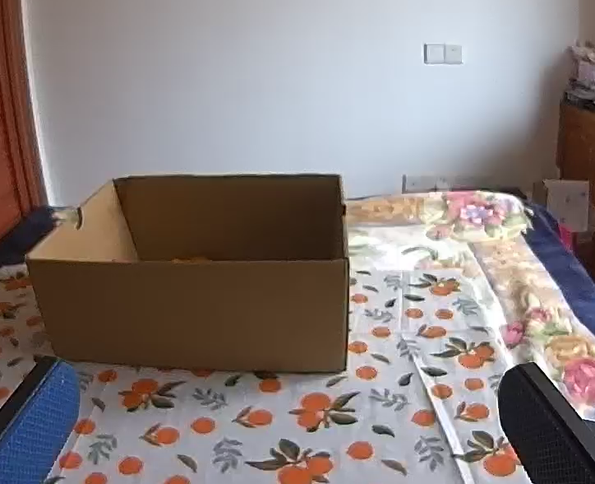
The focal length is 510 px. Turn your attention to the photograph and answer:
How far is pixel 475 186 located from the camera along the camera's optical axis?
7.587 feet

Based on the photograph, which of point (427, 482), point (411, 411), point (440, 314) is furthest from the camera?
point (440, 314)

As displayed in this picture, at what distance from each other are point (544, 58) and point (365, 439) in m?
2.194

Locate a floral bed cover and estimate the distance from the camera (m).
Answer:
[533, 330], 0.915 m

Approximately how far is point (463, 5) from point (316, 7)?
2.131 ft

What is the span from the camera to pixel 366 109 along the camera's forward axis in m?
2.194

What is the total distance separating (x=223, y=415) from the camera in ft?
1.392

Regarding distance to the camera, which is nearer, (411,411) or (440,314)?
(411,411)

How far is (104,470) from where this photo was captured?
0.360m

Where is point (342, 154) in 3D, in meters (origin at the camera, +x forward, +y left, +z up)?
(2.291, -0.206, 0.400)

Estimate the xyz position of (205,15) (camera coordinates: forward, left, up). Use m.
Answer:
(2.044, 0.407, 0.993)

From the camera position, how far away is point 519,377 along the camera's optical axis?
99 mm

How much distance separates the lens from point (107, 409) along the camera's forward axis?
1.395ft

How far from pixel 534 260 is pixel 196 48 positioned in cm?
167.4

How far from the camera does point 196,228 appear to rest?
0.662m

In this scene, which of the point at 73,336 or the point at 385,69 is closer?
the point at 73,336

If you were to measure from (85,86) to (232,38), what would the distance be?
76.3 cm

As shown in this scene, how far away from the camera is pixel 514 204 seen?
4.753 ft
